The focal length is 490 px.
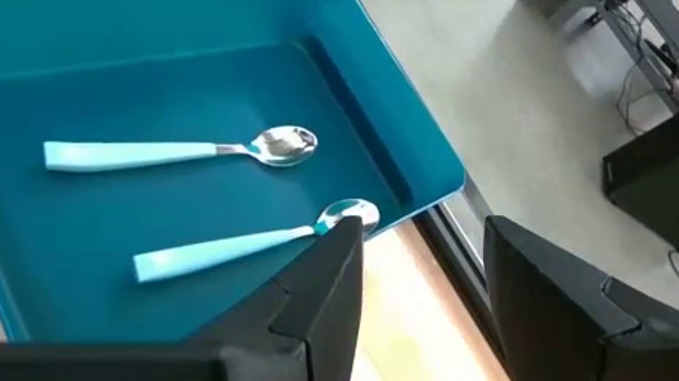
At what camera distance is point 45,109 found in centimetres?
28.3

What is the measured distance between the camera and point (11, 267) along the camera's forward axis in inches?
9.67

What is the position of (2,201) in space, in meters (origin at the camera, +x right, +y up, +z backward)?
(-0.163, -0.005, -0.256)

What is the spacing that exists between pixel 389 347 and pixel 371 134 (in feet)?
0.50

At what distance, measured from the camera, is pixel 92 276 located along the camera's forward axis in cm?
25.9

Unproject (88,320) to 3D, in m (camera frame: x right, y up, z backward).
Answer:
(-0.119, -0.061, -0.250)

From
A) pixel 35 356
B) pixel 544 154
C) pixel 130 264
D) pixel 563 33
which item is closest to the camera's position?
pixel 35 356

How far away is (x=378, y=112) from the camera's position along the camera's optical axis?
1.197 ft

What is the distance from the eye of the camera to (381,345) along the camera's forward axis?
0.31 m

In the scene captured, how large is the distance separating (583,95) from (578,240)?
96.1cm

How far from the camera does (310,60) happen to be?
1.284ft

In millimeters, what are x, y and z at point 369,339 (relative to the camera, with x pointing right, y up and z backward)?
(20, -93, -312)

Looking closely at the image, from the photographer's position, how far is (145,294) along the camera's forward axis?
0.27m

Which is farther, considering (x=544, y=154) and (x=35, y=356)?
(x=544, y=154)

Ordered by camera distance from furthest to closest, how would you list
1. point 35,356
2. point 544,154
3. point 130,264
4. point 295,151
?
point 544,154, point 295,151, point 130,264, point 35,356

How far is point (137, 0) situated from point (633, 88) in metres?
3.07

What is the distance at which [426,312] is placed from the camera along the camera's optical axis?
13.43 inches

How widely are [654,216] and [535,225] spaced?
743 millimetres

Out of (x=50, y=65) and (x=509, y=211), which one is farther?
(x=509, y=211)

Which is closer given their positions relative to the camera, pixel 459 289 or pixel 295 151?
pixel 295 151

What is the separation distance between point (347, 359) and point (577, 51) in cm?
303.1

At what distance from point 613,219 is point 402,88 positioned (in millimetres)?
2090

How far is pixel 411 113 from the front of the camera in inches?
13.53
